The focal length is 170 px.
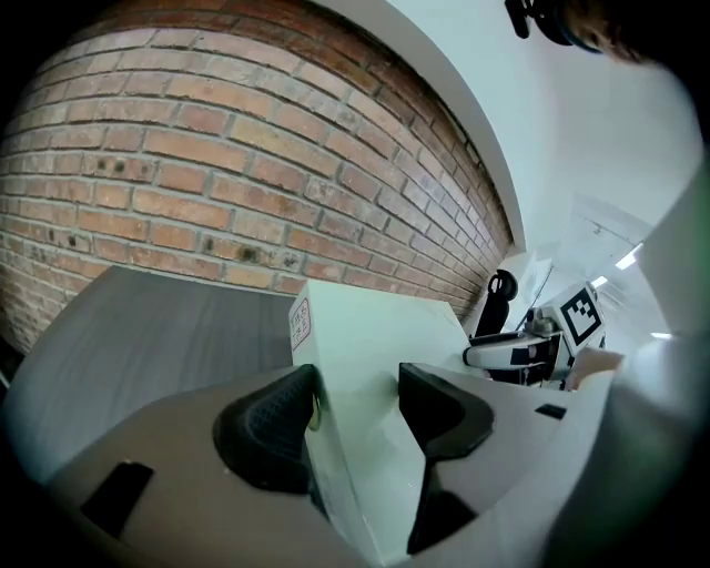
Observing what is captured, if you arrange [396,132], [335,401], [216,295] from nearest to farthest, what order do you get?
1. [335,401]
2. [216,295]
3. [396,132]

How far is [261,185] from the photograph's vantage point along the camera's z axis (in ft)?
0.920

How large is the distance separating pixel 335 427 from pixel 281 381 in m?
0.043

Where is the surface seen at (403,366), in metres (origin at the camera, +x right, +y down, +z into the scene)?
(0.028, 0.049, 0.091)

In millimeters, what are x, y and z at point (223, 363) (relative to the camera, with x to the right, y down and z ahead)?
(-199, 121, 199)

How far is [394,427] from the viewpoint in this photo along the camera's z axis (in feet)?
0.285

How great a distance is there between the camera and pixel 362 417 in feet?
0.272

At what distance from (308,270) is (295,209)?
15.3cm

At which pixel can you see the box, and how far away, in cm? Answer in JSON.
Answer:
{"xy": [377, 343], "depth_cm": 10.8}

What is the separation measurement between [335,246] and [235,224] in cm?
23.6

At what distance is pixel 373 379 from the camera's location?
0.098 metres

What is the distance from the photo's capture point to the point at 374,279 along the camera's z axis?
1.755 ft

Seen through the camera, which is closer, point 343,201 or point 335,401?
point 335,401

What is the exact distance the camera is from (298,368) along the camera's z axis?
8.3 centimetres

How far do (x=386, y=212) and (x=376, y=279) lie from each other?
0.686ft

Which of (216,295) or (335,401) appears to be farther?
(216,295)

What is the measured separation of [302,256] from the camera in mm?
394

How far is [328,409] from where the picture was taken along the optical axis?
0.081 meters
